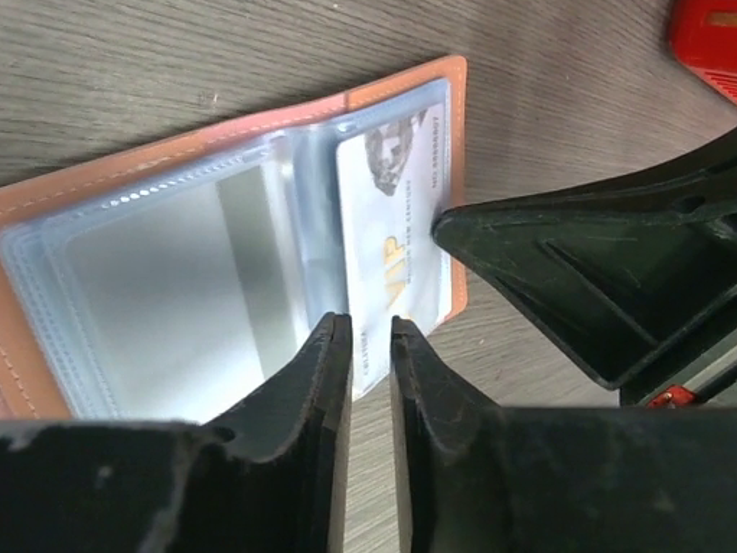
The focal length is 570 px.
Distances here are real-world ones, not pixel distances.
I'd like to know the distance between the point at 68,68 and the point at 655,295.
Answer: I'd say 0.17 m.
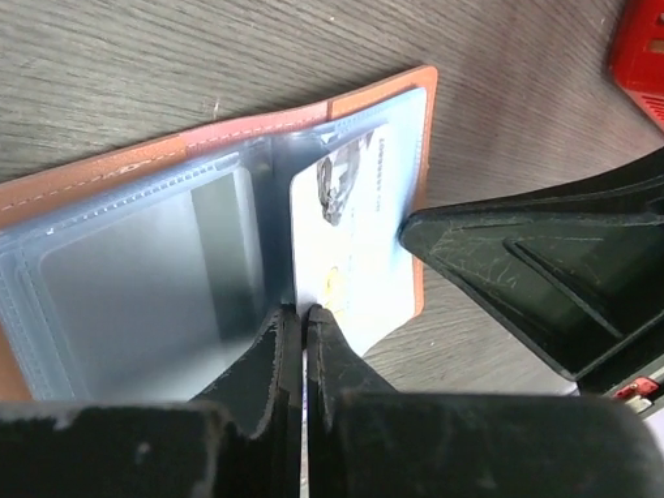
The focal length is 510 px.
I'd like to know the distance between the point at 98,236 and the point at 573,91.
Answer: I'd say 0.27 m.
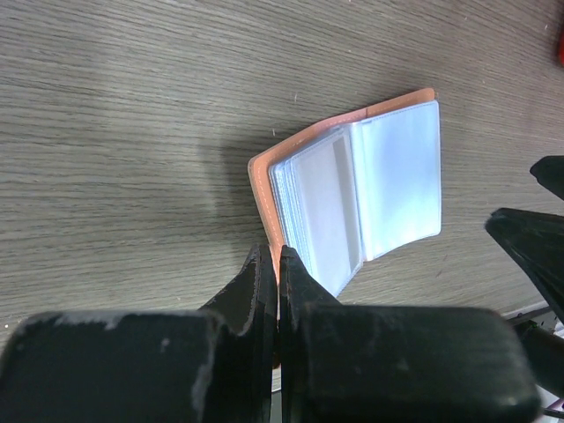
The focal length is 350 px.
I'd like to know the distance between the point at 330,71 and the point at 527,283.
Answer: I'd say 0.38 m.
